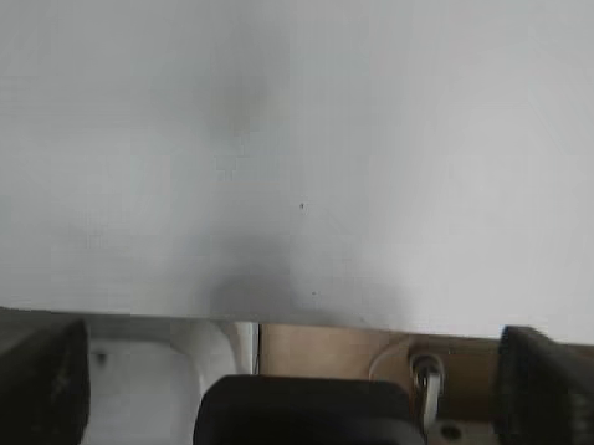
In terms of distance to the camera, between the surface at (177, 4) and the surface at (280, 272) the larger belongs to the surface at (280, 272).
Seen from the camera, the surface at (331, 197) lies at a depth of 12.2 in.
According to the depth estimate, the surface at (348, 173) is 12.0 in from the camera.
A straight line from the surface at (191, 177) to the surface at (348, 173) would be 3.0 in long.
